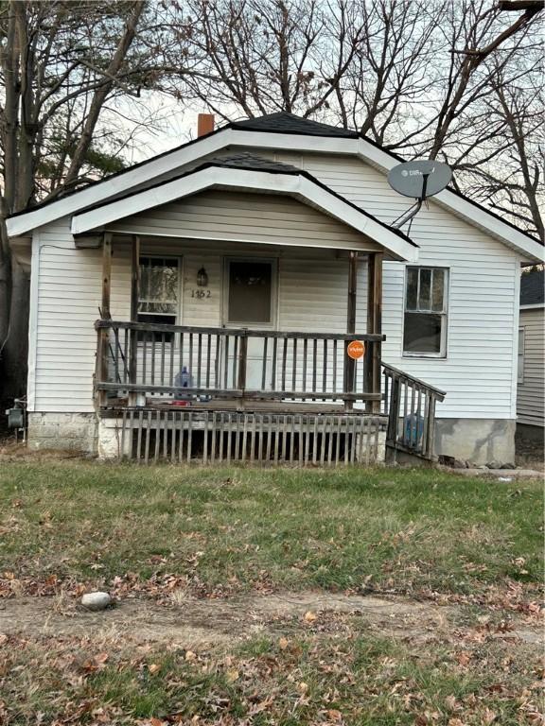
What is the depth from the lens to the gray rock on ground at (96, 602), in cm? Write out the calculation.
Edge pixels: (80, 603), (111, 598)
Actual span across the line of sight ~ 18.8 cm
Span in pixels = sqrt((111 - 80)**2 + (603 - 598)**2) = 31 px
Focal length ~ 620 px
Depth = focal length * actual span / span in pixels = 620 * 18.8 / 31 = 376.0 cm
